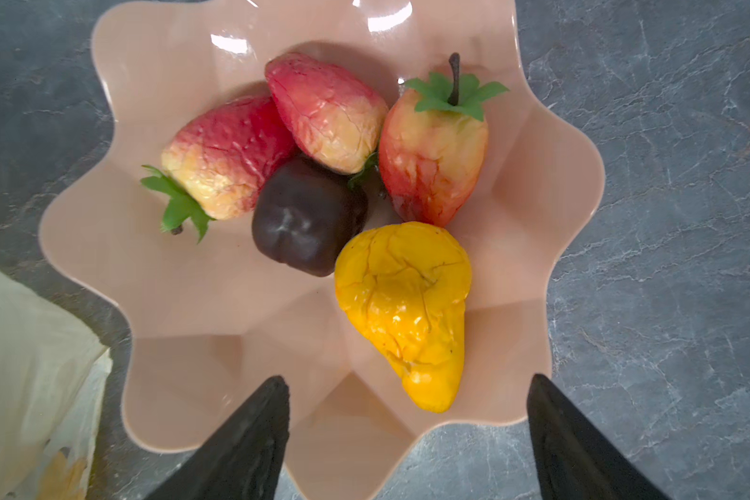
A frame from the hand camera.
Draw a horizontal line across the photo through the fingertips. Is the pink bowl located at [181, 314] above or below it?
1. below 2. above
2
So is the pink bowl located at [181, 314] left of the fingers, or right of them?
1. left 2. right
1
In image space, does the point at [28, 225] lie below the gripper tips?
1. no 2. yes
1
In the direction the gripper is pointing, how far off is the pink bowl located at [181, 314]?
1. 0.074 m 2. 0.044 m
1
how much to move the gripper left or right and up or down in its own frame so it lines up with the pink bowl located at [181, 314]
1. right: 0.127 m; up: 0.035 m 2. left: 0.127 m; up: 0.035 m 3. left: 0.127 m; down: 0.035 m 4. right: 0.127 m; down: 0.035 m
3
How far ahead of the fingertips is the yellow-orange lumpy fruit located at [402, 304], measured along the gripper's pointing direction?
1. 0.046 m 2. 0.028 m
1
